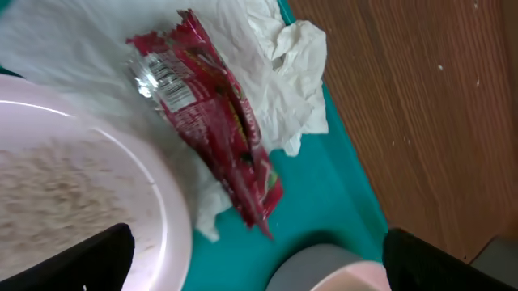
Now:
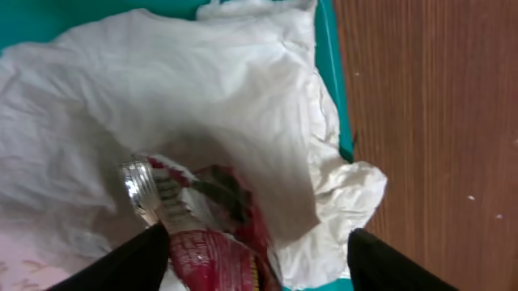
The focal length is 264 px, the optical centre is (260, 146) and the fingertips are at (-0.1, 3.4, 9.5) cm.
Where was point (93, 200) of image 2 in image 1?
[109, 80]
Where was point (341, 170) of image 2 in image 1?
[284, 32]
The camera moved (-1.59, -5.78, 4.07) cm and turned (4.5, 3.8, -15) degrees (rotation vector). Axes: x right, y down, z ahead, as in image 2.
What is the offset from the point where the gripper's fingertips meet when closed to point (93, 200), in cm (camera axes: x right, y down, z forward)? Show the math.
Same point in image 1: (109, 80)
Lens distortion: small
Without the rotation = (109, 80) rotated by (-4.5, -3.8, 15) degrees = (109, 60)
Disparity in y = 60 − 200 = -140 px
Pixels from centre = 60 − 146 = -86 px
Depth = (focal length × move down − pixels from centre × move ahead) ÷ disparity = (264 × (-5.78) − (-86) × 4.07) ÷ (-140) = (-1525.92 − (-350.02)) ÷ (-140) = -1175.9 ÷ (-140) = 8.4 cm
Right of the camera = (x − centre x) × depth ÷ focal length = (93 − 260) × 8.4 ÷ 264 = -5.3 cm
Down from the camera = (y − centre y) × depth ÷ focal length = (200 − 146) × 8.4 ÷ 264 = 1.7 cm
From the fingertips = (right, down, depth) − fingertips = (-5.3, 1.7, 8.4) − (-0.1, 3.4, 9.5) = (-5.2, -1.7, -1.1) cm
If I closed now, would that point be between the fingertips? no
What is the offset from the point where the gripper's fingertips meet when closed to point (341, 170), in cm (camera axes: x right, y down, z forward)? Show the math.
Same point in image 1: (284, 32)
Lens distortion: small
Without the rotation = (284, 32) rotated by (-4.5, -3.8, 15) degrees = (291, 64)
Disparity in y = 64 − 170 = -106 px
Pixels from centre = 64 − 146 = -82 px
Depth = (focal length × move down − pixels from centre × move ahead) ÷ disparity = (264 × (-5.78) − (-82) × 4.07) ÷ (-106) = (-1525.92 − (-333.74)) ÷ (-106) = -1192.18 ÷ (-106) = 11.2 cm
Right of the camera = (x − centre x) × depth ÷ focal length = (341 − 260) × 11.2 ÷ 264 = 3.4 cm
Down from the camera = (y − centre y) × depth ÷ focal length = (170 − 146) × 11.2 ÷ 264 = 1.0 cm
From the fingertips = (right, down, depth) − fingertips = (3.4, 1.0, 11.2) − (-0.1, 3.4, 9.5) = (3.5, -2.4, 1.7) cm
If I closed now, would that point be between the fingertips? no
